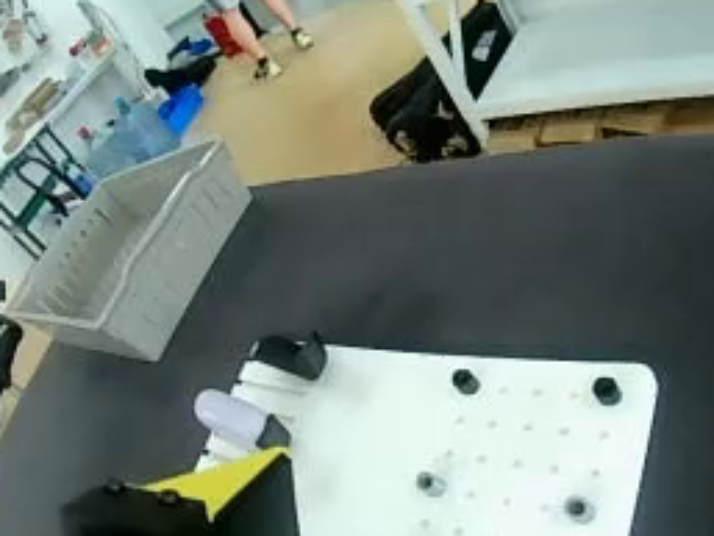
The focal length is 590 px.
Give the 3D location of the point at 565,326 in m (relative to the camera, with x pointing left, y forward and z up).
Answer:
(-0.114, 0.310, -0.033)

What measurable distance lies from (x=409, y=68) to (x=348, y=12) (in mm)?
1378

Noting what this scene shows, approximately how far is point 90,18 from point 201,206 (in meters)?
4.912

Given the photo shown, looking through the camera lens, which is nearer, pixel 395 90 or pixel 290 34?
pixel 395 90

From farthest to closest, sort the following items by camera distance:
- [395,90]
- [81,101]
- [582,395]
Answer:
[81,101] → [395,90] → [582,395]

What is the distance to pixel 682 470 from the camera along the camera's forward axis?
221mm

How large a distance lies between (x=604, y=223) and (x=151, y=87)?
15.988ft

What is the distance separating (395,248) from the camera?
1.457ft

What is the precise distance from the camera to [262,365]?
43.5cm

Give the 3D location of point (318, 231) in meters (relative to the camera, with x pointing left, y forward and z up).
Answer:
(0.035, 0.525, 0.032)

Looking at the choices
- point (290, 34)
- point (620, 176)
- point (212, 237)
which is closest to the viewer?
point (620, 176)

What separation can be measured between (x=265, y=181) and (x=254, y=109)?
2.933ft

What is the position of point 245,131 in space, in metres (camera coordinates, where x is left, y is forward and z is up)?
(0.619, 3.072, 0.711)

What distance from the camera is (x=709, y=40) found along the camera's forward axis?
4.262 feet

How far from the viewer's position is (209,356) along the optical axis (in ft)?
1.630

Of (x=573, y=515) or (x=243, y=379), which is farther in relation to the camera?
(x=243, y=379)

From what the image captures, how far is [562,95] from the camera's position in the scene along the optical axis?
150.0cm

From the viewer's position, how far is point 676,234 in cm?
30.2

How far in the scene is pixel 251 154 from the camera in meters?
2.814

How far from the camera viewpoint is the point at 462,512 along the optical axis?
10.62 inches

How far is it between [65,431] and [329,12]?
3808mm

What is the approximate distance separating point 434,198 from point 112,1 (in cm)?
530.2

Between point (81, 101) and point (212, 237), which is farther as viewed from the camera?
point (81, 101)
